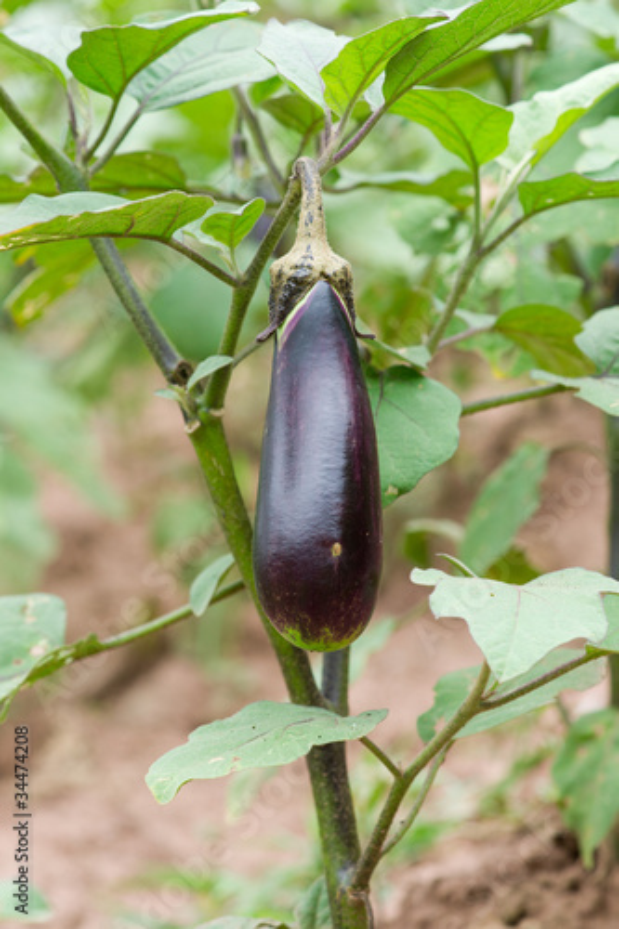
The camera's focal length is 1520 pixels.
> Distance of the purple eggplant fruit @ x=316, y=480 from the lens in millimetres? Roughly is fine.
about 590 millimetres
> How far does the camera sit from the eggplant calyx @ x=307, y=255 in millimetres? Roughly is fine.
about 621 millimetres
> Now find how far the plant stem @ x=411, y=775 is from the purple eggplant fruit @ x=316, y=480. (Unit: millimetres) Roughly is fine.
about 134 millimetres
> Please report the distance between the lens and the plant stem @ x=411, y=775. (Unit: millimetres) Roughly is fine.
about 626 millimetres
